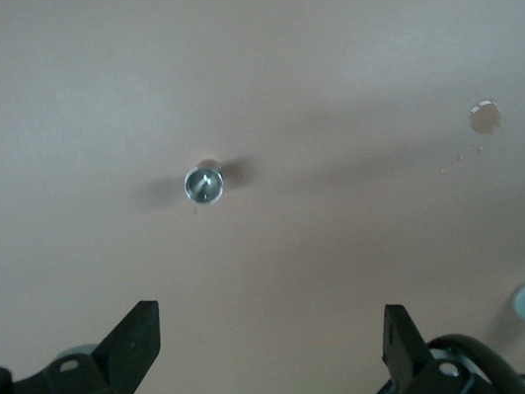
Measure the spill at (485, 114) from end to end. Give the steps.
Actual span ≈ 5.8 cm
Endpoints: (485, 100), (485, 133)
Span in the image = 133 - 100 = 33 px
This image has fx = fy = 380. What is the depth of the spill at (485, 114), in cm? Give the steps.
Distance from the camera = focal length * actual span / span in the image = 380 * 5.8 / 33 = 66.8 cm
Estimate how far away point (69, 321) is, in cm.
59.6
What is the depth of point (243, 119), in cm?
59.4
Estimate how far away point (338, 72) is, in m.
0.609
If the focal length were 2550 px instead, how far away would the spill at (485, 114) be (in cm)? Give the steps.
Distance from the camera = focal length * actual span / span in the image = 2550 * 5.8 / 33 = 448.2 cm
